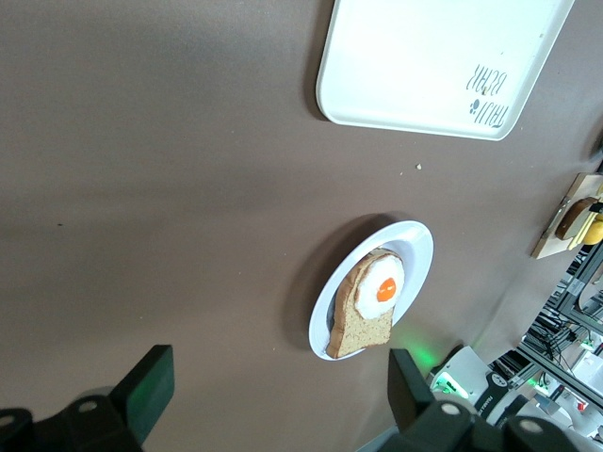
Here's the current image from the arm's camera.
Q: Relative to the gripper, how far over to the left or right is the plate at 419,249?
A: right 167 mm
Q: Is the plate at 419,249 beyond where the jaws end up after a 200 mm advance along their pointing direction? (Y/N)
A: Y
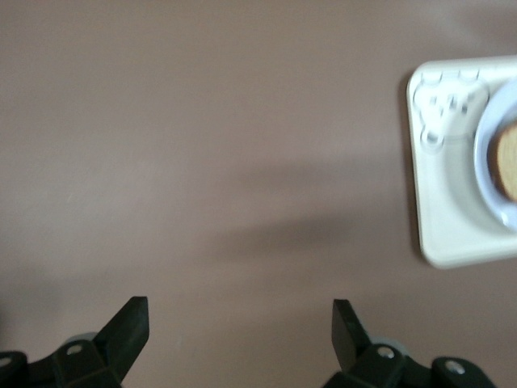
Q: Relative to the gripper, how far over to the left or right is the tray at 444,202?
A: right 263 mm
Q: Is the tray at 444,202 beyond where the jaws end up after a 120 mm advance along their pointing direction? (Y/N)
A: Y
